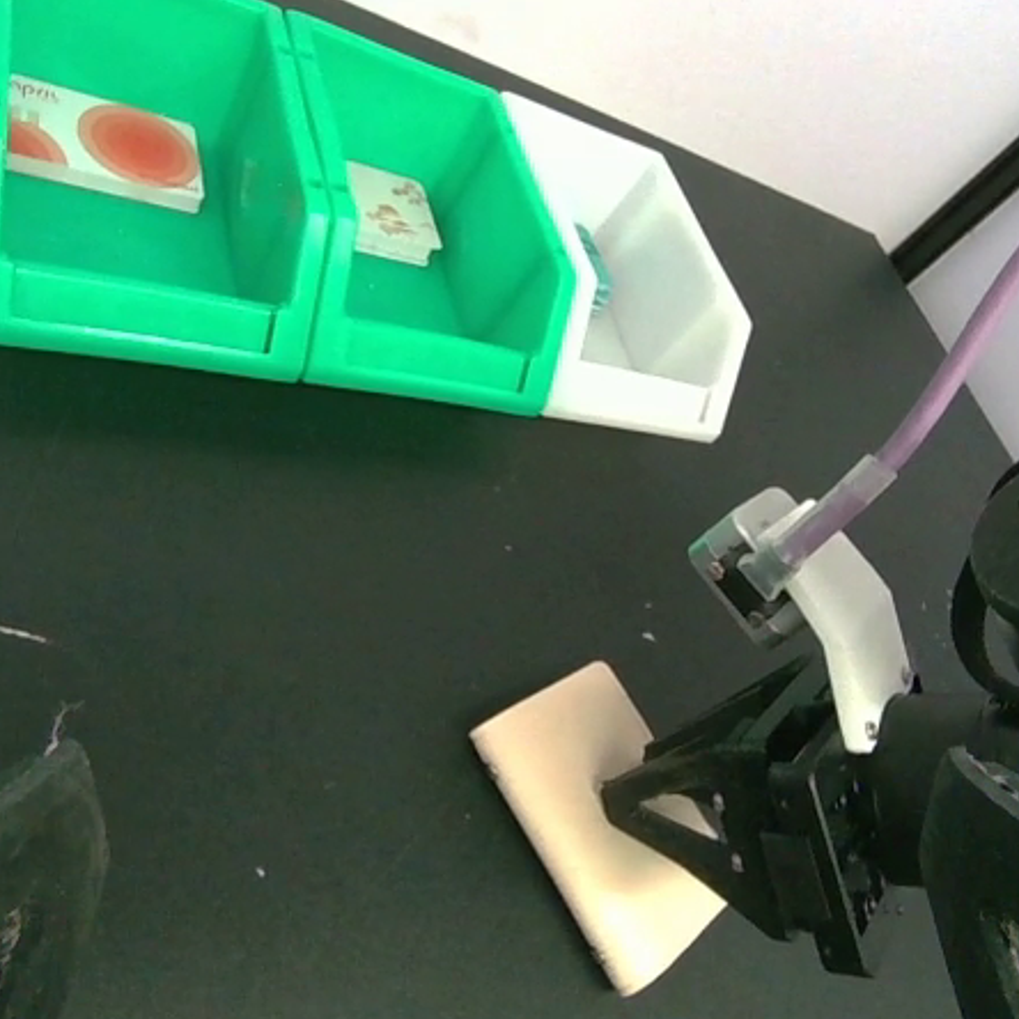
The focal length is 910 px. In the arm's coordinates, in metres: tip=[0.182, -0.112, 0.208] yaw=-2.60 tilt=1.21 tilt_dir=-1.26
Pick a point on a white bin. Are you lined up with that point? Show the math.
White bin: at (682, 317)
Going straight down, the gripper lands: below the image
Offset right in the image ≈ 0.196 m
Offset up in the image ≈ 0.367 m
Image right, in the arm's axes = (cos(yaw), sin(yaw)) = (cos(-2.60), sin(-2.60)) = (-0.857, -0.516)
Image up, in the arm's axes = (-sin(yaw), cos(yaw)) = (0.516, -0.857)
Move = offset right × image right + offset up × image up = 0.196 × (-0.857, -0.516) + 0.367 × (0.516, -0.857) = (0.021, -0.416) m
Goal = tip + move = (0.182, -0.112) + (0.021, -0.416) = (0.203, -0.528) m
Distance to move = √(0.021² + (-0.416)²) = 0.417 m
Lined up (within 0.02 m)? 0.417 ≥ 0.02, so no
